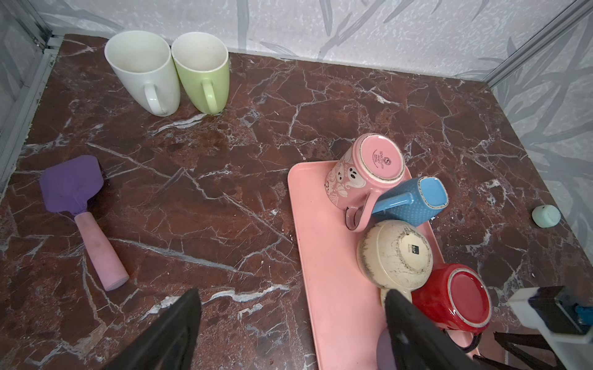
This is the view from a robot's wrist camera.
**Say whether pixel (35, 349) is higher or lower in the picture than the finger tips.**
lower

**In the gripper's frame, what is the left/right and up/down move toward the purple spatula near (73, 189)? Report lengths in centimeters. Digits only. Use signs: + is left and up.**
30.4, -4.7

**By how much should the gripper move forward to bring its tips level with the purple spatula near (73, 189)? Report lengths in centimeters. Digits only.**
19.7

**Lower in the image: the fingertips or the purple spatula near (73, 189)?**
the fingertips

